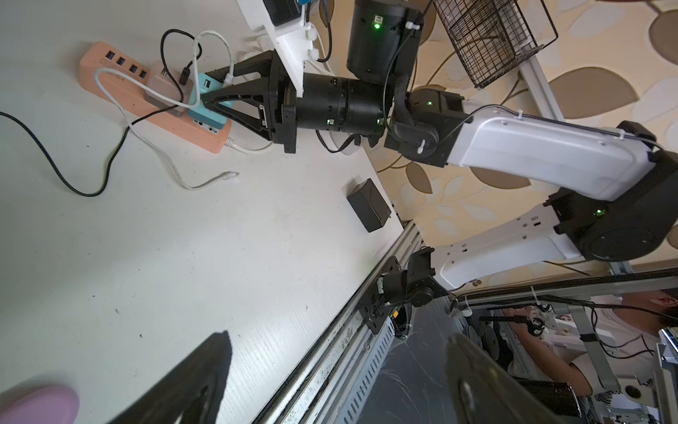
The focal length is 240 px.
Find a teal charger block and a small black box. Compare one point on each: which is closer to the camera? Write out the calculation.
Teal charger block: pixel (201, 113), depth ≈ 30.1 cm
Small black box: pixel (373, 211), depth ≈ 54.5 cm
Depths: 30.1 < 54.5
Answer: teal charger block
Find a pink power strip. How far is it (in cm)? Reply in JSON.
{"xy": [102, 55], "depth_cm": 26.9}
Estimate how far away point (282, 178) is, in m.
0.439
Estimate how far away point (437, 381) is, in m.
0.575
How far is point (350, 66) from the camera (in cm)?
26.9
